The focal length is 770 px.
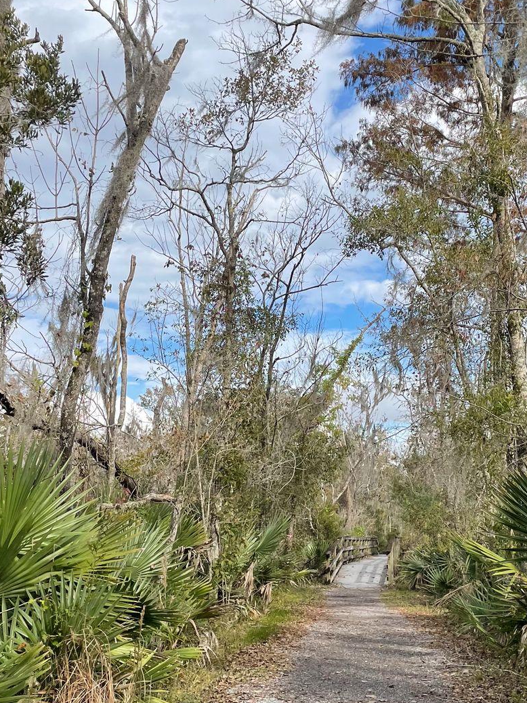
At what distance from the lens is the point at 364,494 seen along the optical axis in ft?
152

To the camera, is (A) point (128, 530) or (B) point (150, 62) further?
(B) point (150, 62)

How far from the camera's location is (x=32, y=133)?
764 cm

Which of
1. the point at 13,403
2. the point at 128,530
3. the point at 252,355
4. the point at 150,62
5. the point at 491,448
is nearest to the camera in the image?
the point at 128,530

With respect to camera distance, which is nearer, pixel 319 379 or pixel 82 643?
pixel 82 643

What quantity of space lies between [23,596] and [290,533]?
1487 centimetres

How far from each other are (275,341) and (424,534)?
1000 centimetres

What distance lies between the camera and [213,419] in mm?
11492

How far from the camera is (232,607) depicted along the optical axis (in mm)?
12109

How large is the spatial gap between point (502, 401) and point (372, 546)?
32.3m

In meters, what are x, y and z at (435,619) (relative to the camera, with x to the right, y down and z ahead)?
(3.33, 5.22, 14.42)

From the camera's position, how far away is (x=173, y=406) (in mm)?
11547

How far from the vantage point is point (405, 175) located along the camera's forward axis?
54.8 ft

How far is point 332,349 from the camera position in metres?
16.9

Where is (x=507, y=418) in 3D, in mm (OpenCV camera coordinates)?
(3843, 1058, 11747)

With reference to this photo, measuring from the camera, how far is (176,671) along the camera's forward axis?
7.48 m

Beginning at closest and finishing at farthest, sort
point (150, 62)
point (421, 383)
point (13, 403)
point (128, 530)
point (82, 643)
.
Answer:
point (82, 643) < point (128, 530) < point (13, 403) < point (150, 62) < point (421, 383)

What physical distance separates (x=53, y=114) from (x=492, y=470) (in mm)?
8483

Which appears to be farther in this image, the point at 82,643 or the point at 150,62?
the point at 150,62

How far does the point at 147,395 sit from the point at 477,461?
5.82 m

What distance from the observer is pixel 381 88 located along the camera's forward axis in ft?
64.2

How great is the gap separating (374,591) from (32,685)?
1917 cm

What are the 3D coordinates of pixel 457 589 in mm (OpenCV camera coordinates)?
(3776, 4649, 14432)
